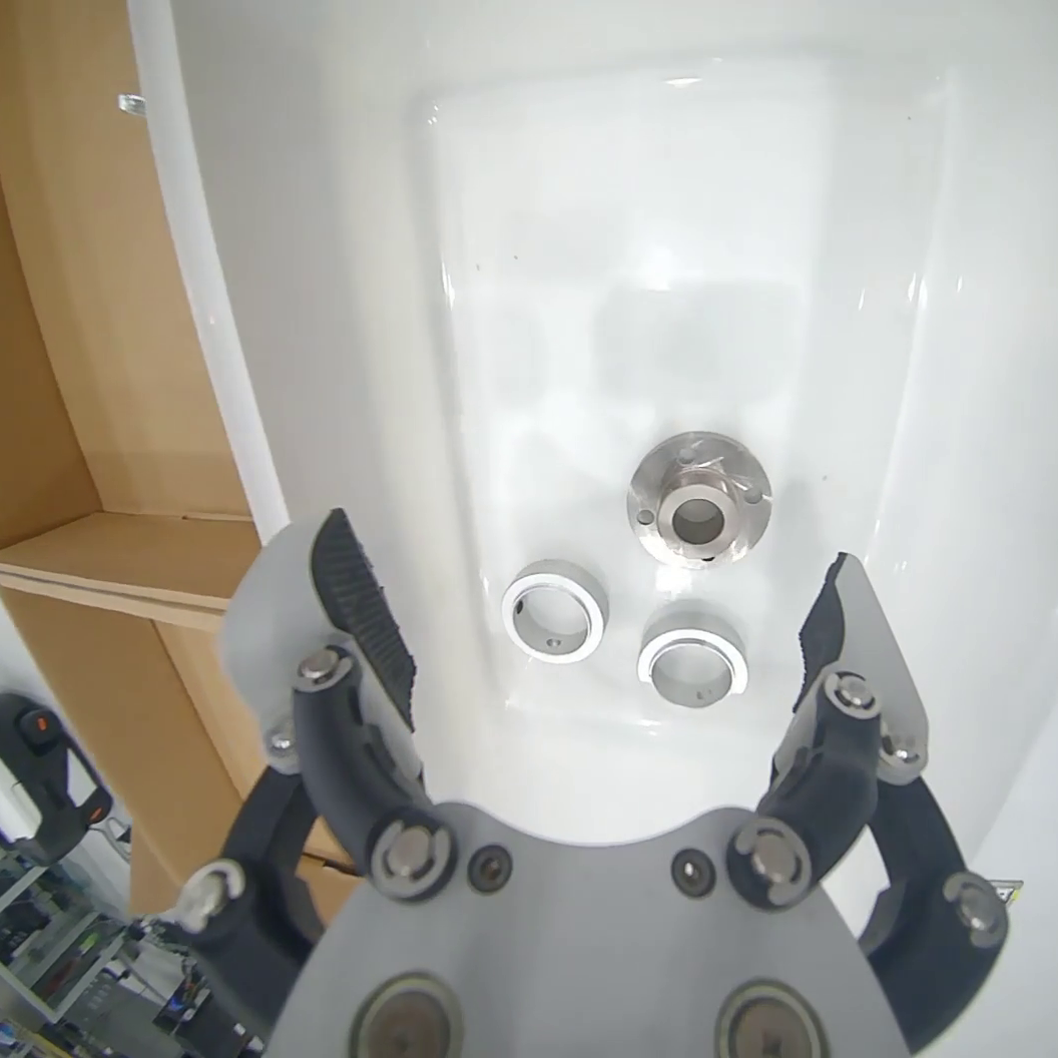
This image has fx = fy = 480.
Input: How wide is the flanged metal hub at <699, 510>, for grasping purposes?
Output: 2 inches
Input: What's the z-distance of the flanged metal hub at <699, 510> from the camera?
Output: 7 inches
